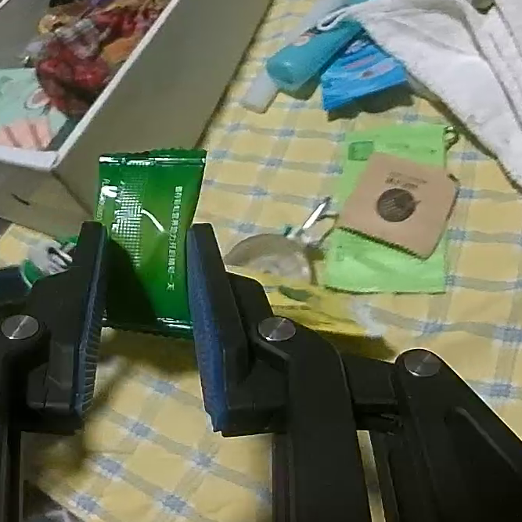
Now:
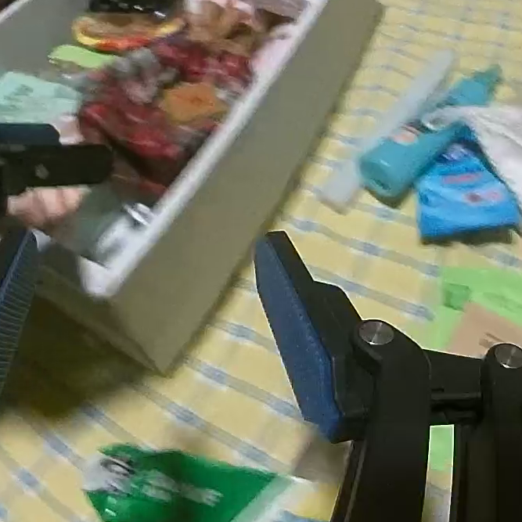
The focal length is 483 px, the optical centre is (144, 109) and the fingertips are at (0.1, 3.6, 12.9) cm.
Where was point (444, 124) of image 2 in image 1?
[335, 23]
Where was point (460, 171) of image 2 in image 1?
[357, 58]
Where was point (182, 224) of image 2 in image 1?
[109, 114]
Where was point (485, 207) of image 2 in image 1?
[376, 77]
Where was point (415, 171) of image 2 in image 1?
[318, 66]
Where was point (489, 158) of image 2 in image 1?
[377, 40]
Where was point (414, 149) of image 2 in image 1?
[311, 47]
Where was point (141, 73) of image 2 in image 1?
[83, 37]
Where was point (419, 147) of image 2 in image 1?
[316, 45]
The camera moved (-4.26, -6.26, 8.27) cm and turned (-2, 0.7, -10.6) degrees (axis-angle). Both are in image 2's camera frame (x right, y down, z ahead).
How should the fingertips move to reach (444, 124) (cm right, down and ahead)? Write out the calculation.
Same point in image 1: (335, 23)
Lens distortion: too large to triangulate
Depth by eye ≈ 28.1 cm
Right of the camera ≈ 20.3 cm
Down from the camera ≈ 1.0 cm
Offset = (right, down, depth) - fingertips = (20.3, 1.0, 28.1) - (0.1, 3.6, 12.9) = (20.2, -2.6, 15.2) cm
Is that point where the fingertips would close? no
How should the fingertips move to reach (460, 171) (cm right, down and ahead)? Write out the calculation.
Same point in image 1: (357, 58)
Lens distortion: too large to triangulate
Depth by eye ≈ 27.1 cm
Right of the camera ≈ 21.2 cm
Down from the camera ≈ 4.1 cm
Offset = (right, down, depth) - fingertips = (21.2, 4.1, 27.1) - (0.1, 3.6, 12.9) = (21.1, 0.5, 14.2) cm
Is that point where the fingertips would close? no
